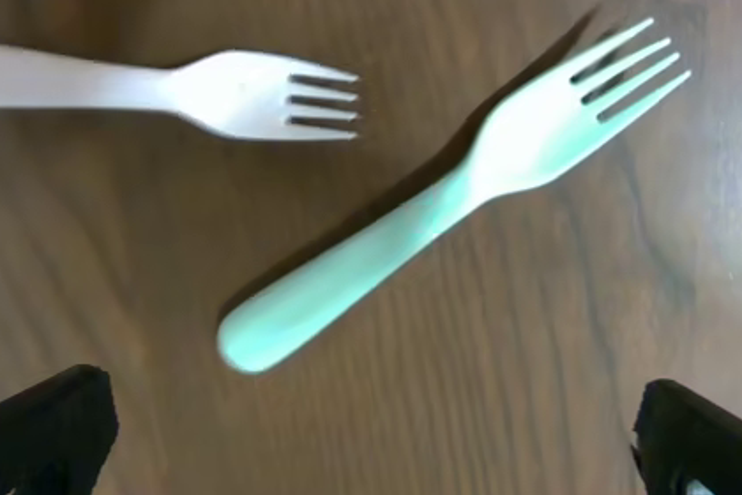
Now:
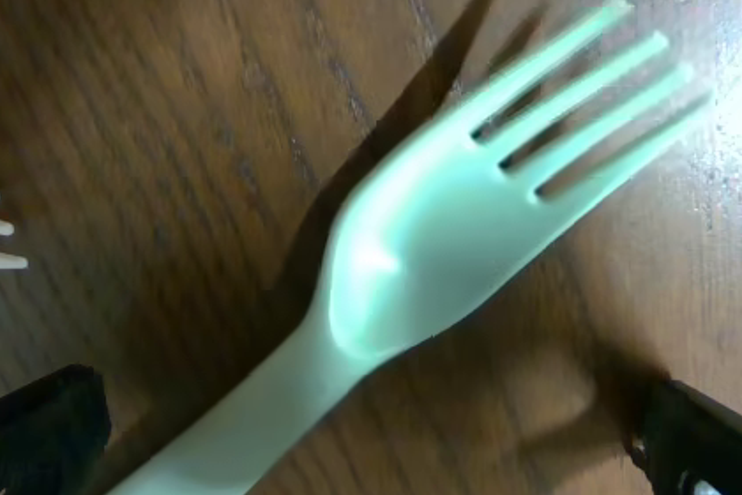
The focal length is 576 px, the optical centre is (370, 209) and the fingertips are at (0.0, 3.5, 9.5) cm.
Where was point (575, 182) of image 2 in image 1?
[618, 112]
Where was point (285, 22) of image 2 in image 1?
[503, 36]
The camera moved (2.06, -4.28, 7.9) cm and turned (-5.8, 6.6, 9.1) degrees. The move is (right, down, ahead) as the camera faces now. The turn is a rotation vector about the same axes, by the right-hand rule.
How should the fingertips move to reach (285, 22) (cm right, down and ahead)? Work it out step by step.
Match in image 1: (503, 36)
Lens distortion: small
Corrected for the turn = (503, 36) rotated by (5.8, -6.6, -9.1) degrees = (404, -40)
Disparity in x = 404 - 285 = 119 px
Pixels from centre = 404 - 370 = 34 px
Depth = (focal length × move right - pixels from centre × move ahead) / disparity = (576 × 2.06 - 34 × 7.9) / 119 = (1186.56 - 268.6) / 119 = 917.96 / 119 = 7.7 cm
Right of the camera = (x - centre x) × depth / focal length = (285 - 370) × 7.7 / 576 = -1.1 cm
Down from the camera = (y - centre y) × depth / focal length = (22 - 209) × 7.7 / 576 = -2.5 cm
From the fingertips = (right, down, depth) - fingertips = (-1.1, -2.5, 7.7) - (0.0, 3.5, 9.5) = (-1.1, -6.0, -1.8) cm
Is that point where the fingertips would close? no
